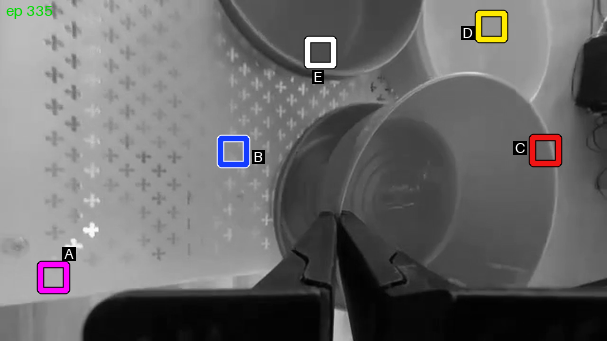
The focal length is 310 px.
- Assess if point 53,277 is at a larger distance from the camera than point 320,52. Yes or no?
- No.
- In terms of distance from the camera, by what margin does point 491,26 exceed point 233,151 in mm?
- About 47 millimetres.
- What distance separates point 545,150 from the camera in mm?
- About 140 millimetres.
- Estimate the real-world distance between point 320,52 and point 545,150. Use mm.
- About 143 millimetres.
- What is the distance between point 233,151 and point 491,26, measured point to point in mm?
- About 223 millimetres.
